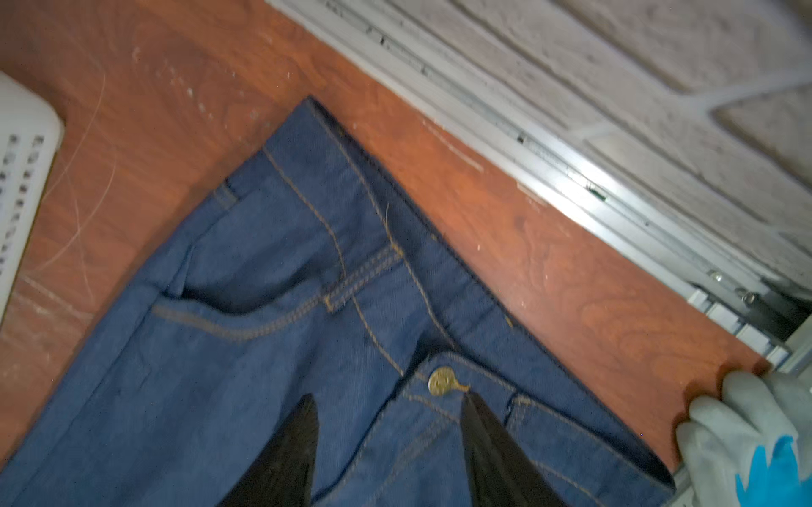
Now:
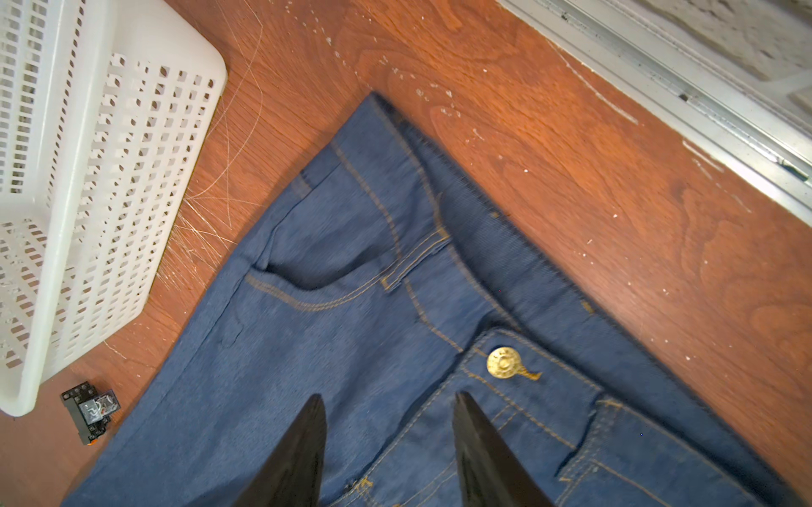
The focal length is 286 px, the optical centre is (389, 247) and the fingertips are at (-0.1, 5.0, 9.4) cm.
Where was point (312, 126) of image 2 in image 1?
[181, 182]
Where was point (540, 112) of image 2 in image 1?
[407, 163]
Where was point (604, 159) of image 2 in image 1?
[463, 201]
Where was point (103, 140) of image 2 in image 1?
out of view
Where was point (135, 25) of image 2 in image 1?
out of view
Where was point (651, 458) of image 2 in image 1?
[553, 441]
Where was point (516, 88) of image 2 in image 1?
[384, 142]
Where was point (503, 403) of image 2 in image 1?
[438, 416]
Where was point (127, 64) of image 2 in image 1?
out of view
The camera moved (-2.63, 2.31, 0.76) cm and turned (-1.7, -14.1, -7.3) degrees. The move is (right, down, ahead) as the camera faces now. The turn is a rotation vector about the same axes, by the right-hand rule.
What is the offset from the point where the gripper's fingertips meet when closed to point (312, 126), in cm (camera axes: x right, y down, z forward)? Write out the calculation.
In image 1: (181, 182)
Lens distortion: small, but non-square pixels can throw off triangulation
Depth ≈ 21.8 cm
Right of the camera ≈ -5.9 cm
Down from the camera ≈ -8.6 cm
From the fingertips = (right, down, depth) − fingertips = (-5.9, -8.6, 21.8) − (-0.1, 5.0, 9.4) = (-5.8, -13.6, 12.4) cm
Is that point where the fingertips would close? no
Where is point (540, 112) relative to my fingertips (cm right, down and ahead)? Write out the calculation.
In image 1: (407, 163)
Lens distortion: small
With the camera's turn undone = (407, 163) rotated by (1.7, 14.1, 7.3) degrees = (493, 157)
Parallax in x = 493 − 540 = -47 px
Pixels from centre = 493 − 389 = 104 px
Depth = (focal length × move right − pixels from centre × move ahead) ÷ parallax = (286 × (-2.63) − 104 × 0.76) ÷ (-47) = (-752.18 − 79.04) ÷ (-47) = -831.22 ÷ (-47) = 17.7 cm
Right of the camera ≈ 9.4 cm
Down from the camera ≈ -7.9 cm
From the fingertips = (right, down, depth) − fingertips = (9.4, -7.9, 17.7) − (-0.1, 5.0, 9.4) = (9.5, -12.9, 8.3) cm
Is that point where the fingertips would close? no
